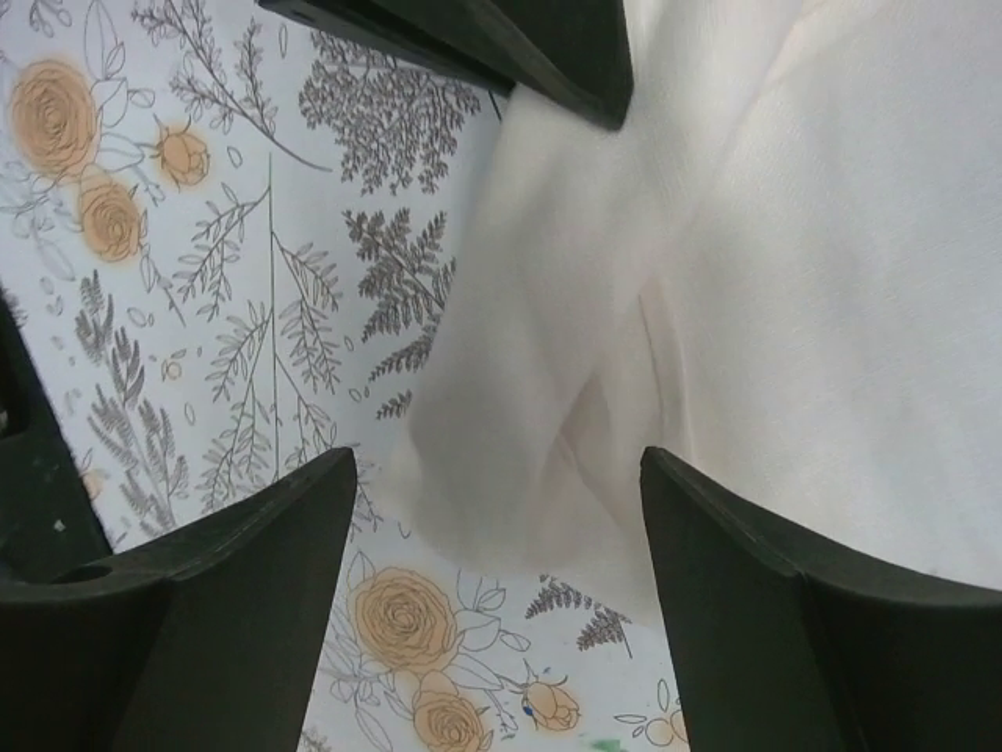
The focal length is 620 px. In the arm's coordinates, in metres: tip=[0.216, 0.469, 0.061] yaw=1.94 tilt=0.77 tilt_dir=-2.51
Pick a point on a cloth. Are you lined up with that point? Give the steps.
Cloth: at (746, 281)
Going straight down, the gripper lands at: (523, 435)
Error right in the picture ~ 0.060 m
Error up in the picture ~ 0.043 m
Picture right, in the arm's axes = (cos(yaw), sin(yaw)) = (cos(1.94), sin(1.94)) = (-0.361, 0.933)
Picture up, in the arm's axes = (-sin(yaw), cos(yaw)) = (-0.933, -0.361)
Move = error right * picture right + error up * picture up = 0.060 * (-0.361, 0.933) + 0.043 * (-0.933, -0.361) = (-0.062, 0.040) m
New position = tip + move = (0.216, 0.469) + (-0.062, 0.040) = (0.154, 0.509) m
Length of the move = sqrt((-0.062)**2 + 0.040**2) = 0.074 m
Lined up (within 0.02 m)? 0.074 >= 0.02, so no
